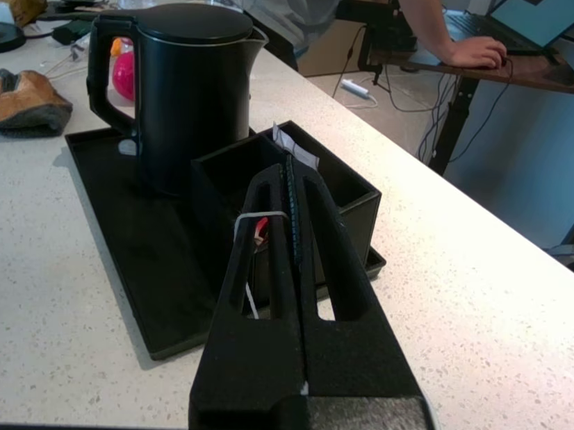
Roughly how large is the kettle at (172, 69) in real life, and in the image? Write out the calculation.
Actual size ≈ 21.4 cm
Edge pixels: (147, 187), (187, 3)
Size in the image = √((187 − 147)² + (187 − 3)²) = 188 px
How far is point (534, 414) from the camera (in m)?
0.343
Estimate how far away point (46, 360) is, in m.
0.356
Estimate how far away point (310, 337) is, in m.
0.076
